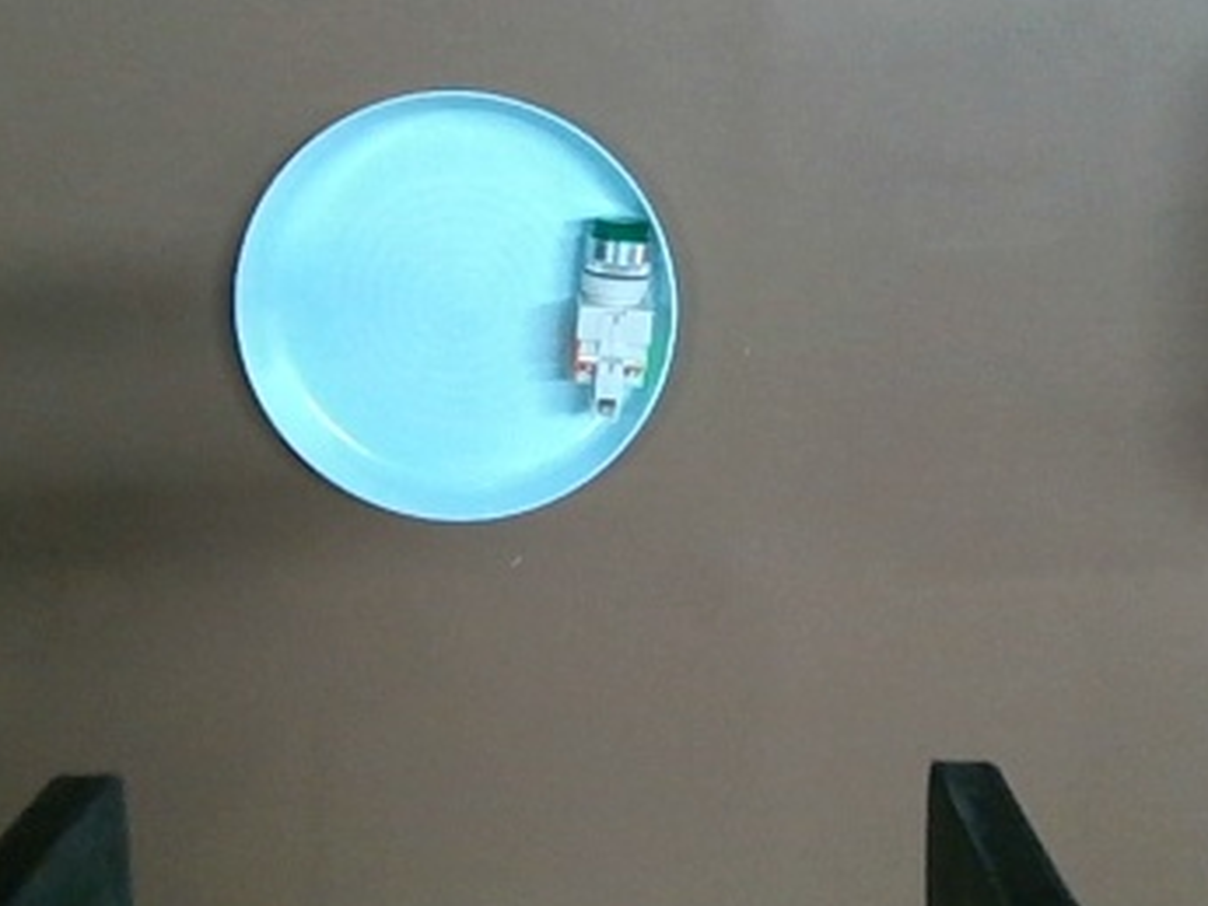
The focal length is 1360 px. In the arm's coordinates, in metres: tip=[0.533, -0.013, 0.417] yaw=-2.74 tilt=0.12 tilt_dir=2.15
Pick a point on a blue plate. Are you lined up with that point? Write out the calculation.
Blue plate: pixel (411, 246)
Going straight down, the gripper lands at: (575, 232)
Error right in the picture ≈ -0.069 m
Error up in the picture ≈ -0.004 m
Picture right, in the arm's axes = (cos(yaw), sin(yaw)) = (cos(-2.74), sin(-2.74)) = (-0.920, -0.391)
Picture up, in the arm's axes = (-sin(yaw), cos(yaw)) = (0.391, -0.920)
Move = error right × picture right + error up × picture up = -0.069 × (-0.920, -0.391) + (-0.004) × (0.391, -0.920) = (0.062, 0.031) m
New position = tip + move = (0.533, -0.013) + (0.062, 0.031) = (0.595, 0.018) m
Distance to move = √(0.062² + 0.031²) = 0.069 m
Lined up (within 0.02 m)? 0.069 ≥ 0.02, so no
